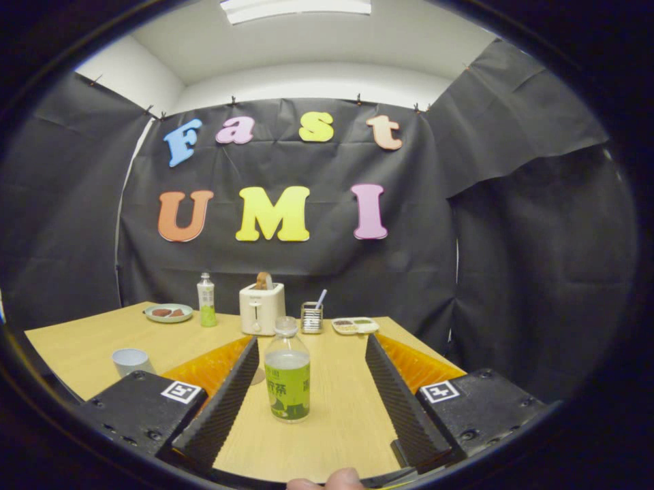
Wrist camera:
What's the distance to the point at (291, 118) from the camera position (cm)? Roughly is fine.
It's roughly 100 cm from the lens.
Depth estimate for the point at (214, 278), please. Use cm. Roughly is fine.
Approximately 89 cm.
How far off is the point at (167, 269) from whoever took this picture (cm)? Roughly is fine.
The point at (167, 269) sits about 86 cm away.
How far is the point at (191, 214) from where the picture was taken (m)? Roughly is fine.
Close to 0.91 m.
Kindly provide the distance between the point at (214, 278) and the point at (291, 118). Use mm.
About 1027 mm.
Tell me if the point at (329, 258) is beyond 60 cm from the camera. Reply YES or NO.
YES
